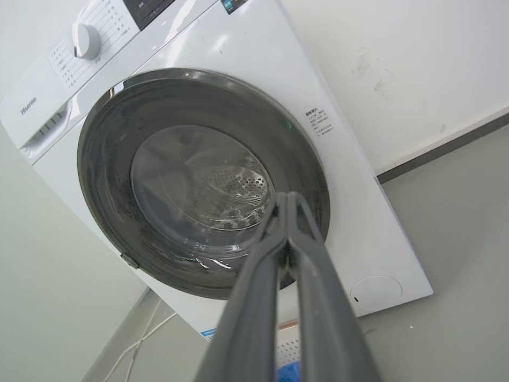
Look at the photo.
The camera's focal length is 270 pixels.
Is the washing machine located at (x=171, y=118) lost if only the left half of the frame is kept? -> No
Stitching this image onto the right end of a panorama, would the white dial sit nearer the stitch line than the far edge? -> Yes
